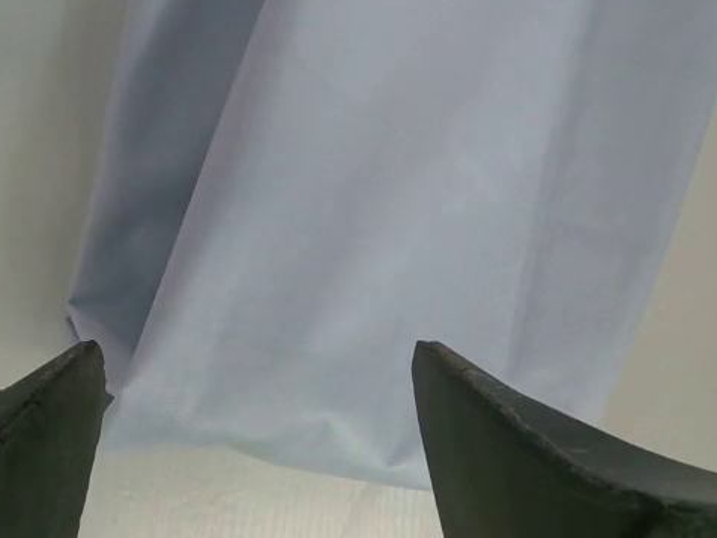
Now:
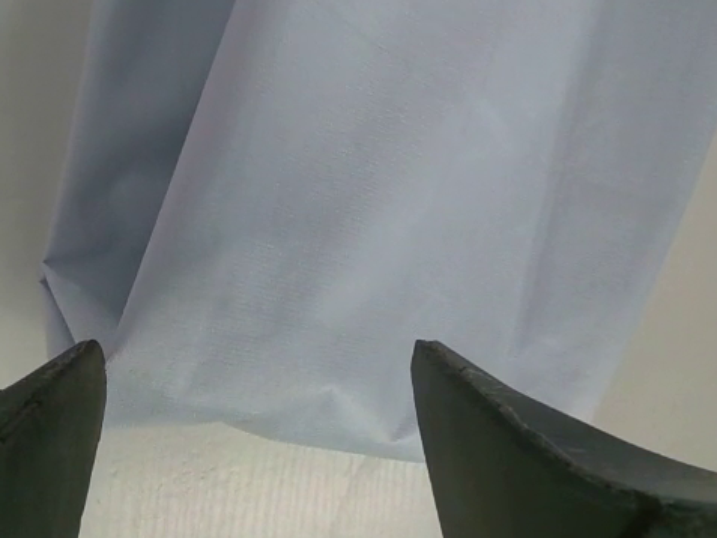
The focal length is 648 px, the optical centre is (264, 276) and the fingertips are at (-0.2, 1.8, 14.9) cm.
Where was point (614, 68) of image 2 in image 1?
[591, 120]
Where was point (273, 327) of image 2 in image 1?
[272, 358]
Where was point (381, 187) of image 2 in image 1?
[365, 233]
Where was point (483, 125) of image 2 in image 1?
[466, 175]
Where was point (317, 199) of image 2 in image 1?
[312, 243]
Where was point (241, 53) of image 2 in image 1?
[236, 120]
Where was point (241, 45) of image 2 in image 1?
[236, 113]
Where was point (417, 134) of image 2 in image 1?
[397, 186]
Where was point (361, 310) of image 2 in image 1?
[351, 344]
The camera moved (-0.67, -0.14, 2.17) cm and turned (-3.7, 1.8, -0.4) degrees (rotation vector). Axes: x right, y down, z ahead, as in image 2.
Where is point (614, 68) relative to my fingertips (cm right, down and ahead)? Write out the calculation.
In image 1: (591, 120)
Lens distortion: small
With the camera's turn undone = (591, 120) rotated by (3.7, -1.8, 0.4) degrees = (573, 80)
Parallax in x = 573 - 614 = -41 px
Pixels from centre = 573 - 264 = 309 px
Depth = (focal length * move right - pixels from centre * move ahead) / parallax = (648 * (-0.67) - 309 * 2.17) / (-41) = (-434.16 - 670.53) / (-41) = -1104.69 / (-41) = 26.9 cm
Right of the camera ≈ 14.7 cm
Down from the camera ≈ -8.7 cm
Offset = (right, down, depth) - fingertips = (14.7, -8.7, 26.9) - (-0.2, 1.8, 14.9) = (14.9, -10.5, 12.0) cm
Between the fingers? no
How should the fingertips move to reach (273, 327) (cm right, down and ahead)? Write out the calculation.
In image 1: (272, 358)
Lens distortion: small
With the camera's turn undone = (272, 358) rotated by (3.7, -1.8, 0.4) degrees = (251, 316)
Parallax in x = 251 - 273 = -22 px
Pixels from centre = 251 - 264 = -13 px
Depth = (focal length * move right - pixels from centre * move ahead) / parallax = (648 * (-0.67) - (-13) * 2.17) / (-22) = (-434.16 - (-28.21)) / (-22) = -405.95 / (-22) = 18.5 cm
Right of the camera = (x - centre x) * depth / focal length = (273 - 264) * 18.5 / 648 = 0.3 cm
Down from the camera = (y - centre y) * depth / focal length = (327 - 276) * 18.5 / 648 = 1.5 cm
Offset = (right, down, depth) - fingertips = (0.3, 1.5, 18.5) - (-0.2, 1.8, 14.9) = (0.5, -0.3, 3.6) cm
Between the fingers? no
